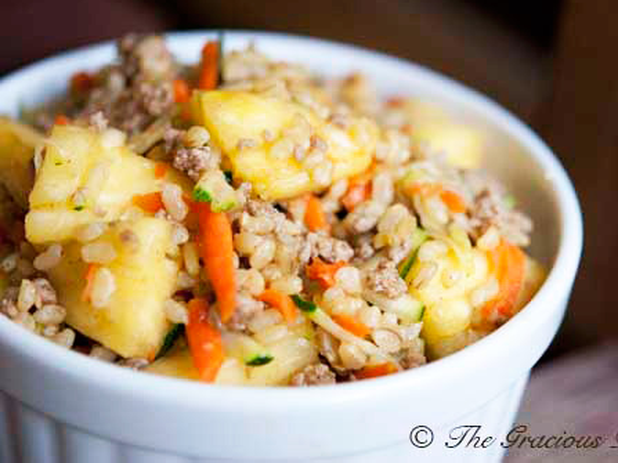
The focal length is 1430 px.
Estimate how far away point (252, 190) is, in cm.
22.2
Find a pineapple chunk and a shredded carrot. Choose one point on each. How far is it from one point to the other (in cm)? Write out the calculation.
Pineapple chunk: pixel (278, 122), depth ≈ 22.7 cm
Shredded carrot: pixel (219, 257), depth ≈ 20.9 cm
Offset across the image ≈ 2.3 cm
Depth offset = 22.7 − 20.9 = 1.8 cm
Total distance = √(offset across the image² + depth offset²) = √(2.3² + 1.8²) = 2.9 cm
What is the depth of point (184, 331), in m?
0.212
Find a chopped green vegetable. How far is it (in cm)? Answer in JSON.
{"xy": [414, 252], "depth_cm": 22.4}
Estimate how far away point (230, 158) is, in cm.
22.1
